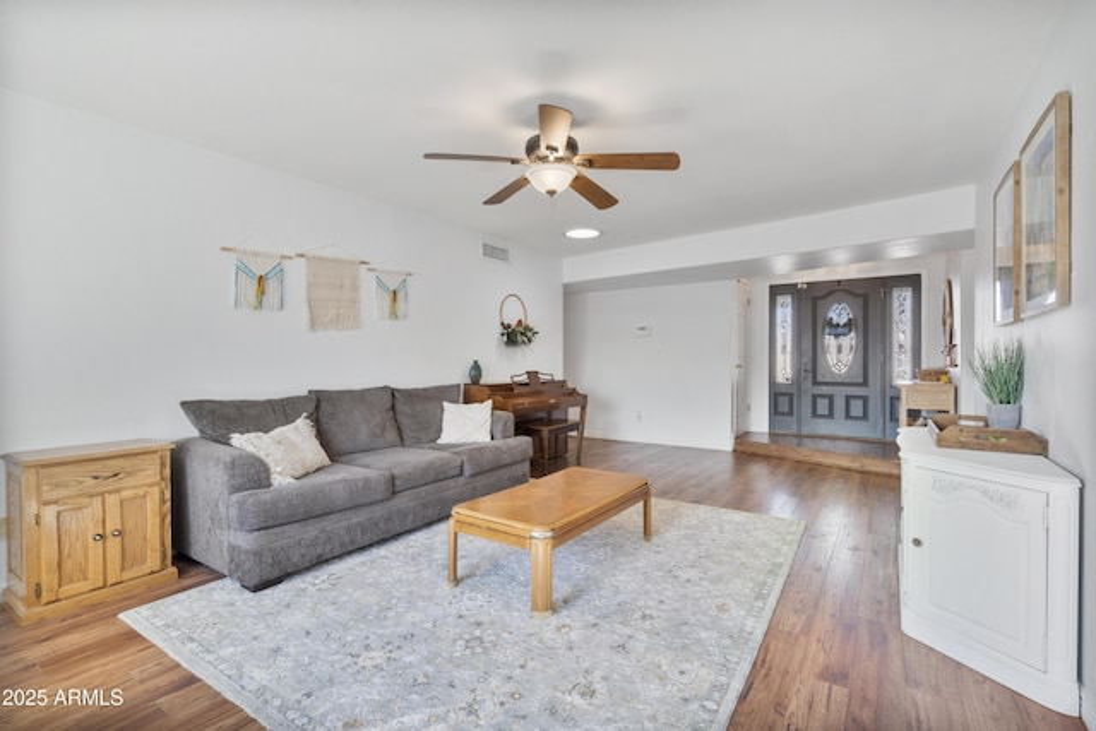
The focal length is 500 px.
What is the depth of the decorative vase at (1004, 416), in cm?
238.5
